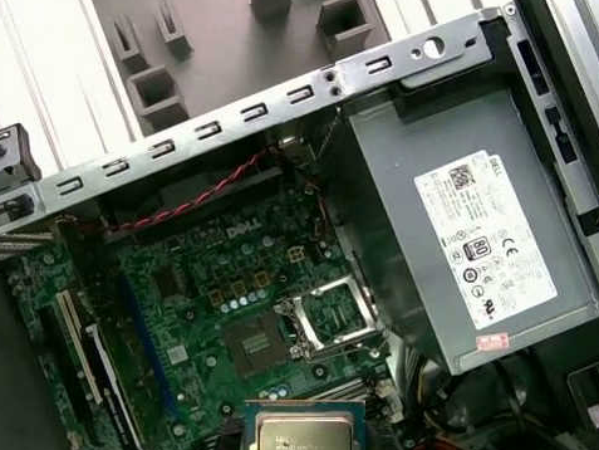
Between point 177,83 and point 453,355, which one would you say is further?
point 177,83

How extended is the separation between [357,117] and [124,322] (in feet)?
0.694

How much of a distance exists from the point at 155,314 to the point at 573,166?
0.939 feet

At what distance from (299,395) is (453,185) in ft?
0.673

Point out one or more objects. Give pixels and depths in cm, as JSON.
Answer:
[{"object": "socket", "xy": [256, 342], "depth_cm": 36.9}, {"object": "grey power supply", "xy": [438, 226], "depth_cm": 23.8}]

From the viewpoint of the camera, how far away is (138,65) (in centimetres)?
37.2

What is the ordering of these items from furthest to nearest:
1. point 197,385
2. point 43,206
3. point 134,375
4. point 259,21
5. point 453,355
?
point 259,21 → point 197,385 → point 134,375 → point 453,355 → point 43,206

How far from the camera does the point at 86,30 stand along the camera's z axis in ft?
1.274

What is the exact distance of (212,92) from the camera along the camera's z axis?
38.8 cm

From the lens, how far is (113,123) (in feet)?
1.268

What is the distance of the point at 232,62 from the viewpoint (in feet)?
1.281

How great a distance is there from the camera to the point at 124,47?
367 mm

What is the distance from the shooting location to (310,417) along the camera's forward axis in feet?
0.492

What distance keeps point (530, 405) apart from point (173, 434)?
0.889 ft

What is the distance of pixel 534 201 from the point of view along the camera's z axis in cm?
24.1

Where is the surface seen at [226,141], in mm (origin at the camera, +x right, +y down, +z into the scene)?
(-32, -37, 219)

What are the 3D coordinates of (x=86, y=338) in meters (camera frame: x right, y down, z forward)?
(-0.132, 0.070, 0.298)

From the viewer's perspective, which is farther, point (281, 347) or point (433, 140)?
point (281, 347)
